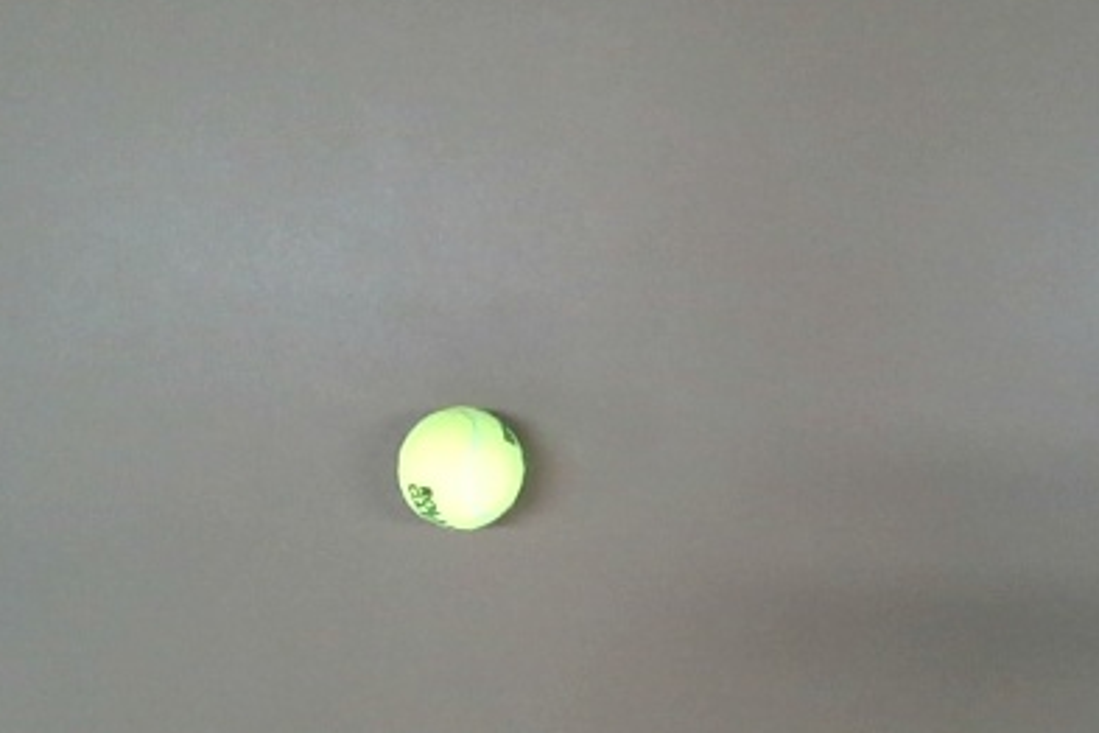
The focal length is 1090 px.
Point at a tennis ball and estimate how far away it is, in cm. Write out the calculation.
Position in the image: (462, 463)
Edge pixels: (401, 447), (518, 486)
Span in pixels = √((518 − 401)² + (486 − 447)²) = 123 px
True span ≈ 6.6 cm
Distance = focal length × true span ÷ span in pixels = 1090 × 6.6 ÷ 123 = 58.5 cm
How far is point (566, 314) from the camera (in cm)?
62.7
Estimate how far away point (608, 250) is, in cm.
62.4
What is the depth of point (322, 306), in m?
0.626
